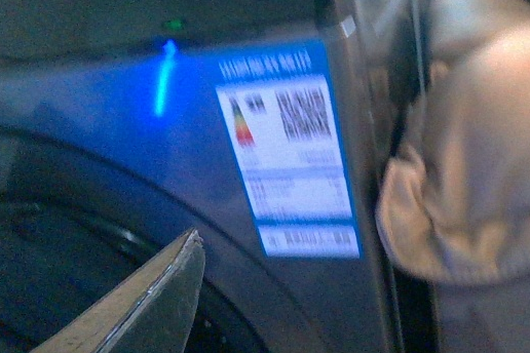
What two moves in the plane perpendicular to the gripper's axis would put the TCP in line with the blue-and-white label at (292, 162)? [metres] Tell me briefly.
You'd move 0.028 m left and 0.057 m down.
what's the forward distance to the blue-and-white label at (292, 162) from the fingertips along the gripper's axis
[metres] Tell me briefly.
Roughly 0.121 m.
